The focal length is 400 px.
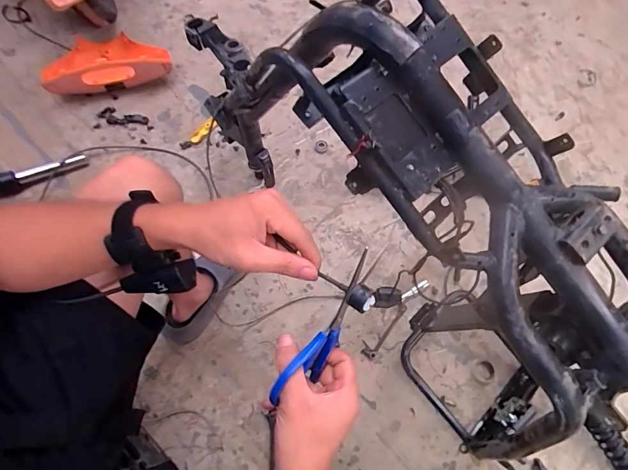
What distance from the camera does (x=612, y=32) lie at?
1328 mm

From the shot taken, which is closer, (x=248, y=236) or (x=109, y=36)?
(x=248, y=236)

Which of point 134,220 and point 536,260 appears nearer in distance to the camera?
point 134,220

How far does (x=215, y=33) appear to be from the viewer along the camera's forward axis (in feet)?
2.224

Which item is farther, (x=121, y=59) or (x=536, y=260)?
(x=121, y=59)

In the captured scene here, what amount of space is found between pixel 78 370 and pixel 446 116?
0.476 m

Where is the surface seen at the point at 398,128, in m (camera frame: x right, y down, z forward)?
(0.089, -0.111, 0.417)

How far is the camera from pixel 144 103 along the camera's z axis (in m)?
1.016

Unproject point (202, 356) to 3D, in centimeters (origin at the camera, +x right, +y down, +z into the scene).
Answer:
(-22.4, 24.5, 80.1)

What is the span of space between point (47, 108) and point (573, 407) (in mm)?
1190

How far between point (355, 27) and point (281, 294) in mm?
580

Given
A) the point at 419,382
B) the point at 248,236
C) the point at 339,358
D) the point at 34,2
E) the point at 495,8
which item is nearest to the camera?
the point at 248,236

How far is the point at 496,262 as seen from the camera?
414mm

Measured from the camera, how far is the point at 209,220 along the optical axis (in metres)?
0.339

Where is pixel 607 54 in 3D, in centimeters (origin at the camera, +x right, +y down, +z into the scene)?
(93.7, -57.6, 127.1)

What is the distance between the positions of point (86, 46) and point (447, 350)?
1.167 m

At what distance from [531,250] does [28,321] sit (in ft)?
1.731

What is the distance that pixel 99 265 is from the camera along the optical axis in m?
0.386

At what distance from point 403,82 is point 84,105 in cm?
89.4

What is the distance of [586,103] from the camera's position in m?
1.173

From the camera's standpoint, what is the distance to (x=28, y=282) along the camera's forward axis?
375mm

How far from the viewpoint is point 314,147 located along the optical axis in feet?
3.339

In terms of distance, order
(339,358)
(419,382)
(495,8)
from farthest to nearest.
(495,8) → (419,382) → (339,358)
